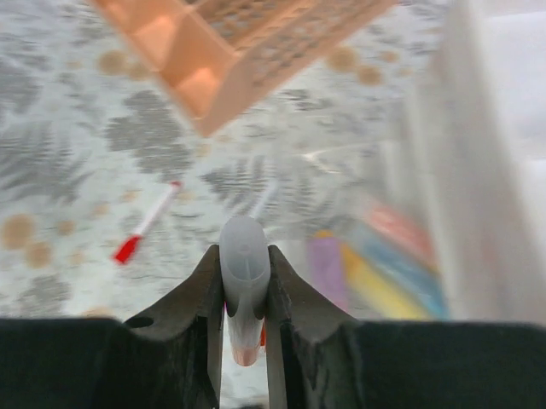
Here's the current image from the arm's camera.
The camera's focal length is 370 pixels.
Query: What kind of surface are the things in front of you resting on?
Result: A pale cloth or covering with grey leaf patterns and tan dots
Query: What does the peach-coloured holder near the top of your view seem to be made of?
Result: It seems to be made of plastic.
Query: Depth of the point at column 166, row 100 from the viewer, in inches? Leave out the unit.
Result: 17.4
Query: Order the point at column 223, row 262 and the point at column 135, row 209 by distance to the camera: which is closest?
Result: point at column 223, row 262
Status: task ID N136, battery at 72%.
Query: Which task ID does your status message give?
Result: N136
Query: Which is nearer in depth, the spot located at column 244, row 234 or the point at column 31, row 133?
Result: spot located at column 244, row 234
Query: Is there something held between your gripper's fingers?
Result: Yes, there is.
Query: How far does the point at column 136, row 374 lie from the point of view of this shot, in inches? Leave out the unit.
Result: 1.5
